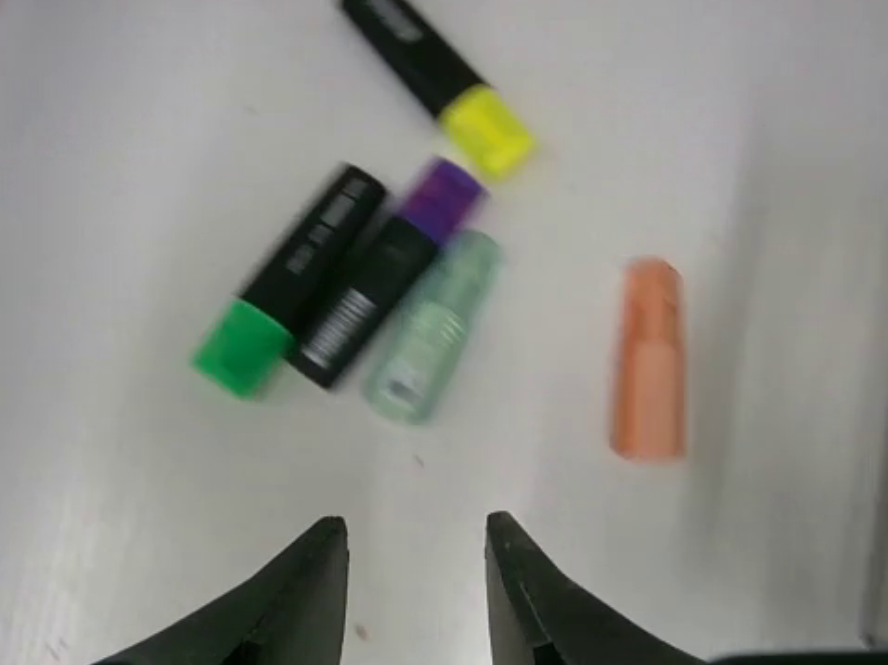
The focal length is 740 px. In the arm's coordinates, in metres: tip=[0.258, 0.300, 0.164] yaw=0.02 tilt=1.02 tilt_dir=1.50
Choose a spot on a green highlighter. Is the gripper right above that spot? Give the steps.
Green highlighter: at (407, 385)
Where the gripper would land: (383, 540)
Offset right in the image: about 0.009 m
Offset up in the image: about 0.059 m
Image right, in the arm's axes = (cos(yaw), sin(yaw)) = (cos(0.02), sin(0.02)) = (1.000, 0.020)
Image up, in the arm's axes = (-sin(yaw), cos(yaw)) = (-0.020, 1.000)
Move = offset right * image right + offset up * image up = 0.009 * (1.000, 0.020) + 0.059 * (-0.020, 1.000) = (0.008, 0.059) m
Goal = tip + move = (0.258, 0.300) + (0.008, 0.059) = (0.266, 0.359) m
Length of the move = sqrt(0.008^2 + 0.059^2) = 0.060 m
Lined up (within 0.02 m)? 0.060 >= 0.02, so no
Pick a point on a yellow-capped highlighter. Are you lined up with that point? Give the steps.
Yellow-capped highlighter: at (469, 108)
Where the gripper would land: (383, 540)
Offset right in the image: about 0.034 m
Offset up in the image: about 0.173 m
Image right, in the arm's axes = (cos(yaw), sin(yaw)) = (cos(0.02), sin(0.02)) = (1.000, 0.020)
Image up, in the arm's axes = (-sin(yaw), cos(yaw)) = (-0.020, 1.000)
Move = offset right * image right + offset up * image up = 0.034 * (1.000, 0.020) + 0.173 * (-0.020, 1.000) = (0.031, 0.174) m
Goal = tip + move = (0.258, 0.300) + (0.031, 0.174) = (0.289, 0.474) m
Length of the move = sqrt(0.031^2 + 0.174^2) = 0.177 m
Lined up (within 0.02 m)? 0.177 >= 0.02, so no
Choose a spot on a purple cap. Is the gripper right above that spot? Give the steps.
Purple cap: at (441, 201)
Where the gripper would land: (383, 540)
Offset right in the image: about 0.023 m
Offset up in the image: about 0.134 m
Image right, in the arm's axes = (cos(yaw), sin(yaw)) = (cos(0.02), sin(0.02)) = (1.000, 0.020)
Image up, in the arm's axes = (-sin(yaw), cos(yaw)) = (-0.020, 1.000)
Move = offset right * image right + offset up * image up = 0.023 * (1.000, 0.020) + 0.134 * (-0.020, 1.000) = (0.020, 0.134) m
Goal = tip + move = (0.258, 0.300) + (0.020, 0.134) = (0.278, 0.434) m
Length of the move = sqrt(0.020^2 + 0.134^2) = 0.135 m
Lined up (within 0.02 m)? 0.135 >= 0.02, so no
